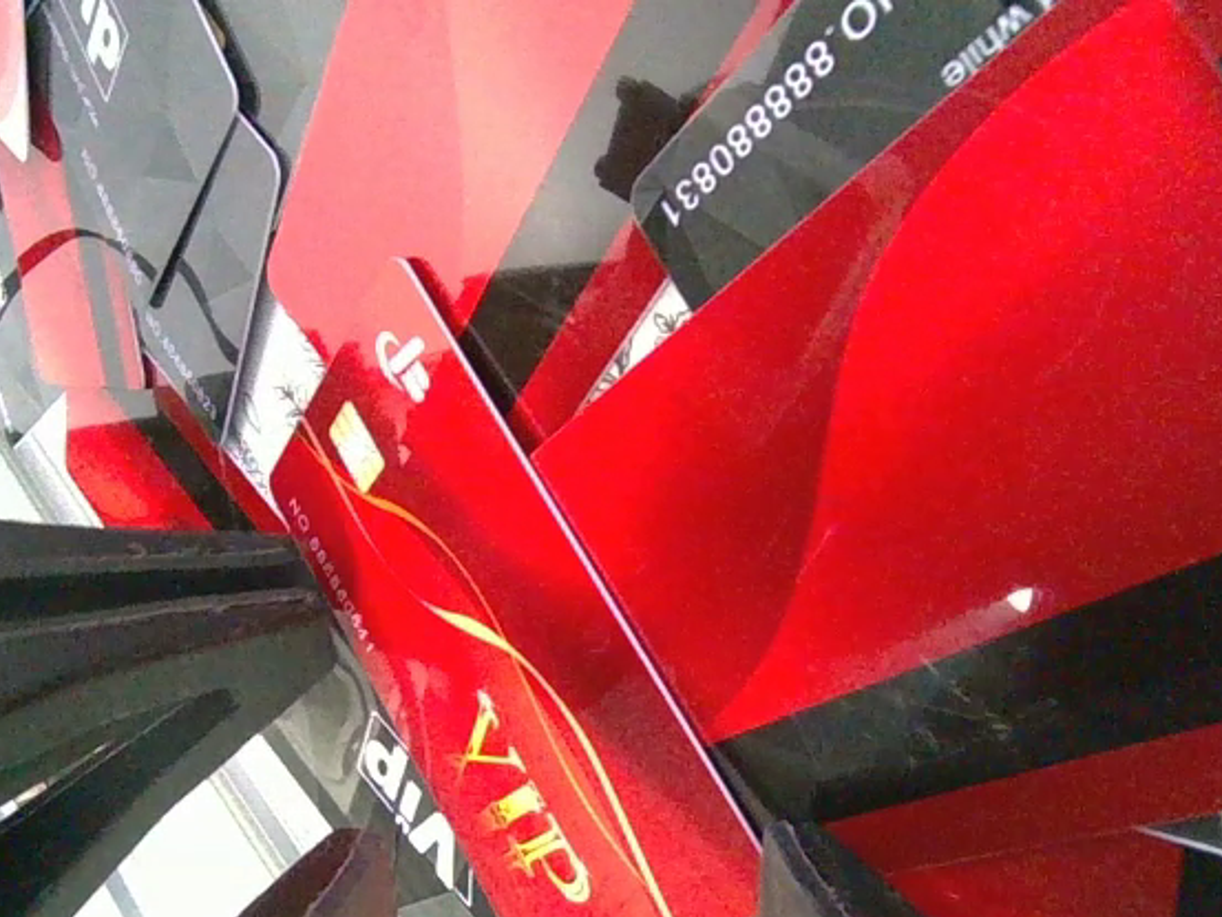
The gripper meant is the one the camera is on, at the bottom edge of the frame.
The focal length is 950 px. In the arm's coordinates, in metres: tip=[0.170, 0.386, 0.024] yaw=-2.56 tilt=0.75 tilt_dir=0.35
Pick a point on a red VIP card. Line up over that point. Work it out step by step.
Red VIP card: at (602, 829)
Going straight down, the gripper lands at: (678, 815)
Offset right in the image ~ -0.012 m
Offset up in the image ~ -0.007 m
Image right, in the arm's axes = (cos(yaw), sin(yaw)) = (cos(-2.56), sin(-2.56)) = (-0.836, -0.549)
Image up, in the arm's axes = (-sin(yaw), cos(yaw)) = (0.549, -0.836)
Move = offset right * image right + offset up * image up = -0.012 * (-0.836, -0.549) + (-0.007) * (0.549, -0.836) = (0.006, 0.012) m
Target = tip + move = (0.170, 0.386) + (0.006, 0.012) = (0.176, 0.398) m
Length of the move = sqrt(0.006**2 + 0.012**2) = 0.013 m
Lined up to begin with (within 0.02 m)? 0.013 < 0.02, so yes
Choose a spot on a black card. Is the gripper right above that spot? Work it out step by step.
Black card: at (856, 65)
Going straight down, the gripper lands at: (678, 815)
Offset right in the image ~ 0.017 m
Offset up in the image ~ 0.074 m
Image right, in the arm's axes = (cos(yaw), sin(yaw)) = (cos(-2.56), sin(-2.56)) = (-0.836, -0.549)
Image up, in the arm's axes = (-sin(yaw), cos(yaw)) = (0.549, -0.836)
Move = offset right * image right + offset up * image up = 0.017 * (-0.836, -0.549) + 0.074 * (0.549, -0.836) = (0.026, -0.071) m
Target = tip + move = (0.170, 0.386) + (0.026, -0.071) = (0.196, 0.315) m
Length of the move = sqrt(0.026**2 + (-0.071)**2) = 0.076 m
Lined up (within 0.02 m)? 0.076 >= 0.02, so no
